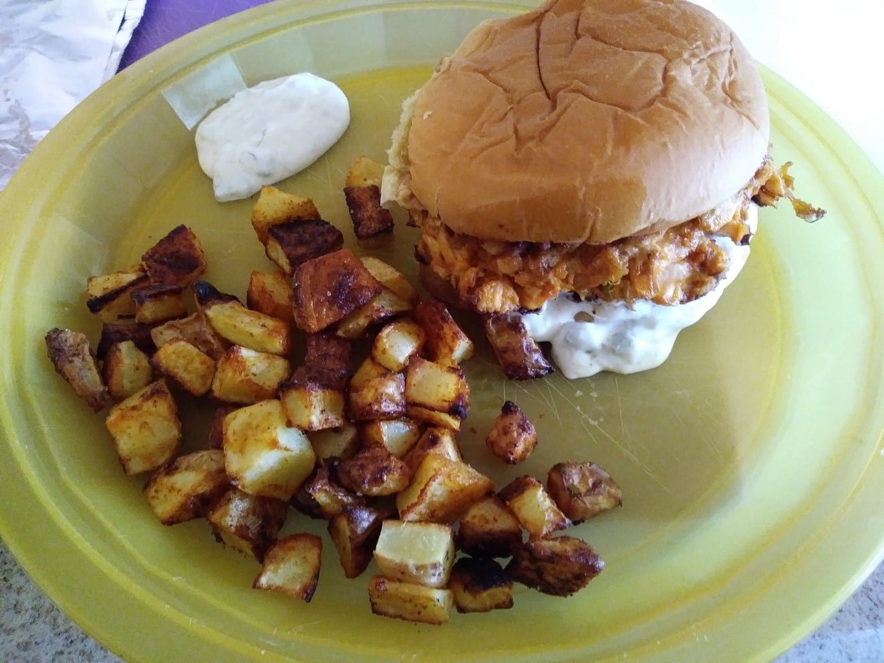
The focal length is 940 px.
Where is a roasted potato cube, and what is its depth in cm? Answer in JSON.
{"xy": [555, 565], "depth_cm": 22.4}
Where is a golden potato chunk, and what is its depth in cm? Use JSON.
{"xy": [145, 428], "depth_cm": 25.1}
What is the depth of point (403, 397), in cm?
25.2
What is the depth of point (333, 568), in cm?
24.5
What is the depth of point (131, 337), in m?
0.271
